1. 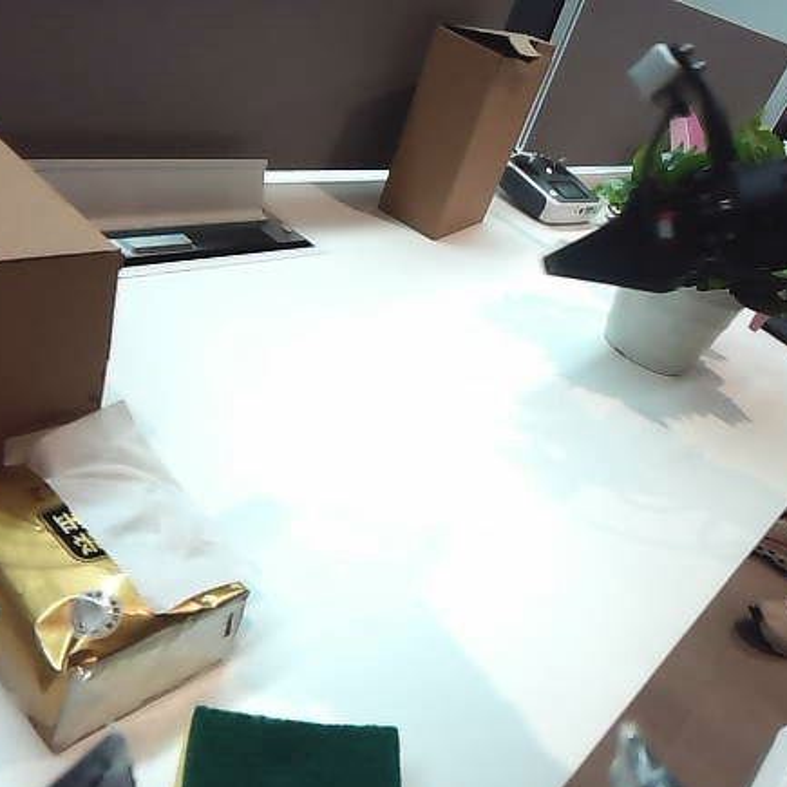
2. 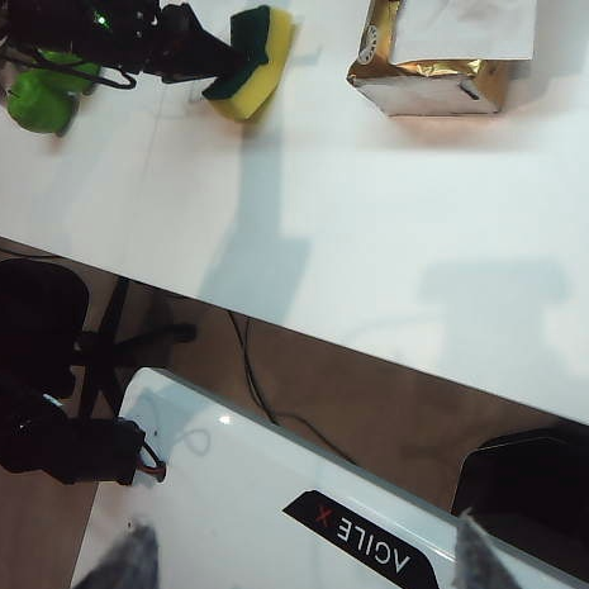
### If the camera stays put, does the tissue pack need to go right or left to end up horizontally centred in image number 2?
left

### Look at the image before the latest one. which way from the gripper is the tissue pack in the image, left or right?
left

